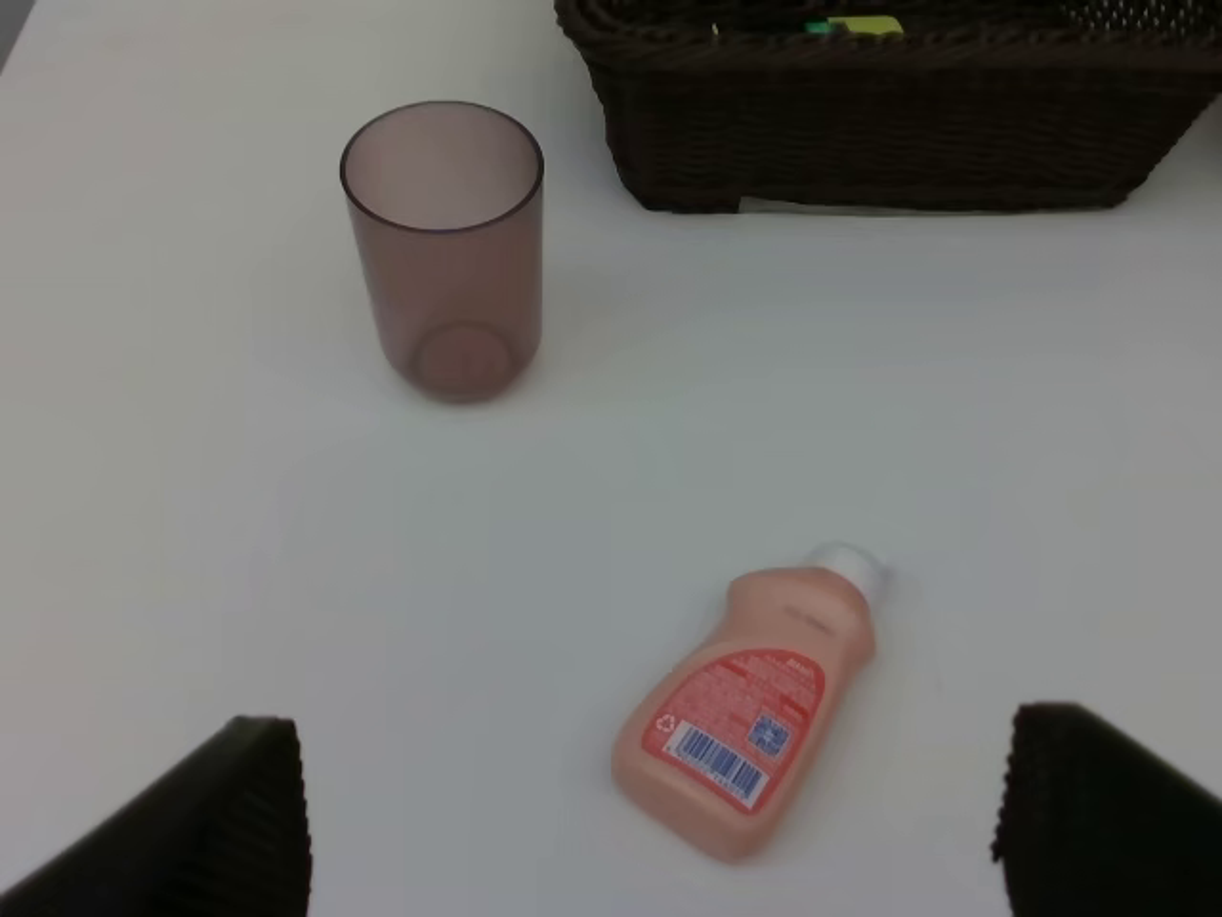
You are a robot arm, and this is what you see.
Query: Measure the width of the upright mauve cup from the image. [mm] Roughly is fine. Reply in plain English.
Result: Something like 64 mm.
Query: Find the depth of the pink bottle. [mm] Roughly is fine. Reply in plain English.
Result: Approximately 362 mm.
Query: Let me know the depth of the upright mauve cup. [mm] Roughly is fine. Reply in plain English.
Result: Depth: 384 mm.
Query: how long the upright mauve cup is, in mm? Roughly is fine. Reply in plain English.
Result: Roughly 111 mm.
